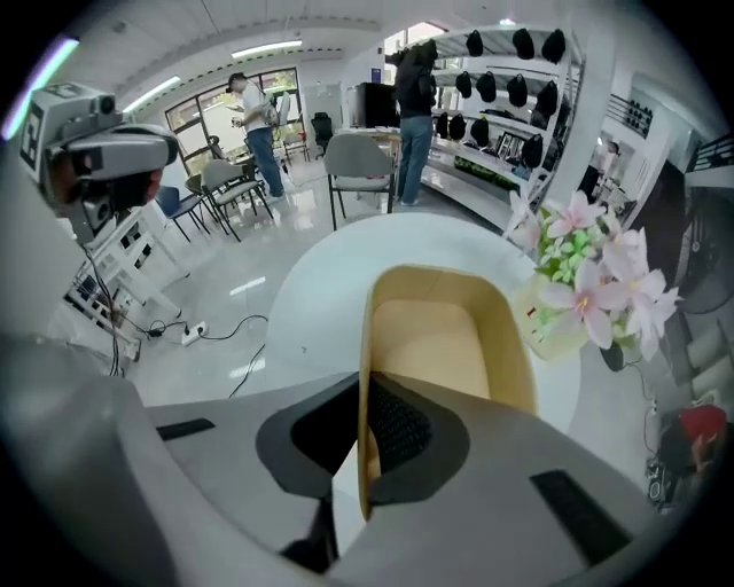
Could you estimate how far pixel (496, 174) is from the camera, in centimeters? Pixel (496, 174) sits about 164.0 centimetres away.
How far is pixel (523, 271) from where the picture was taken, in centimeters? 28.1 centimetres or so.
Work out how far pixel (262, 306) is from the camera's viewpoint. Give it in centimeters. Maybe 108.4 centimetres.
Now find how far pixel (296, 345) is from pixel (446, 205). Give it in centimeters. 220.4 centimetres or so.
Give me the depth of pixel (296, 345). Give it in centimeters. That's 20.9 centimetres.
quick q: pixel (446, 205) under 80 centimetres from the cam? no
